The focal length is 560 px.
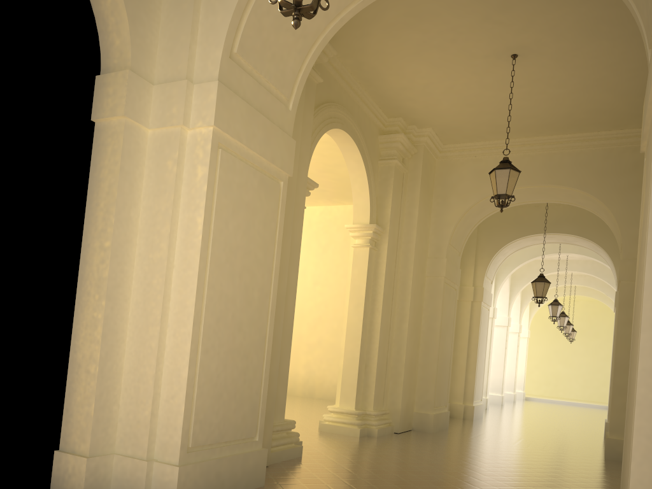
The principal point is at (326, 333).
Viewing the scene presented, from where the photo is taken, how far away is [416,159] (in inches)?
482

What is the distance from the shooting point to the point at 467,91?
33.6 feet

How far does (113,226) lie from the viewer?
513 cm

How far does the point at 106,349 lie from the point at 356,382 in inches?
265

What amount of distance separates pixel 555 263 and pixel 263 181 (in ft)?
70.3

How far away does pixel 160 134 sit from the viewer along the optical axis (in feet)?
17.6

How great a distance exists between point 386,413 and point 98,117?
828 centimetres

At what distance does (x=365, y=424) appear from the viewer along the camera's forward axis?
11223 millimetres

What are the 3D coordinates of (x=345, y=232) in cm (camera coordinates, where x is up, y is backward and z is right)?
(344, -1904, 66)

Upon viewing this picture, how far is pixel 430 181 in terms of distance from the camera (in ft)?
42.1

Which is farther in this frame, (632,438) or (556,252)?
(556,252)

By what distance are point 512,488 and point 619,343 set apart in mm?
5310

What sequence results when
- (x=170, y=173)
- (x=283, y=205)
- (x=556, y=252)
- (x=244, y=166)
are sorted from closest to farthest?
1. (x=170, y=173)
2. (x=244, y=166)
3. (x=283, y=205)
4. (x=556, y=252)

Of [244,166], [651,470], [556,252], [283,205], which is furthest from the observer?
[556,252]

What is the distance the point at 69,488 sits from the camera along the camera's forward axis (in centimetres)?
506

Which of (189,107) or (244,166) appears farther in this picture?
(244,166)

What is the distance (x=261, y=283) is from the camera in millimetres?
6111

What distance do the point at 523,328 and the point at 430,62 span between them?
988 inches

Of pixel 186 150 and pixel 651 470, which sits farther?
pixel 186 150

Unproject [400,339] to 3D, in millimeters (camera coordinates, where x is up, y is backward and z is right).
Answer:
(-121, -12110, 1625)

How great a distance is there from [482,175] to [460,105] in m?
2.18

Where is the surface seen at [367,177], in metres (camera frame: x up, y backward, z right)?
(3.09, -11.06, 0.81)

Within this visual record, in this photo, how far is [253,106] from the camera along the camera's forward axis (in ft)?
18.9
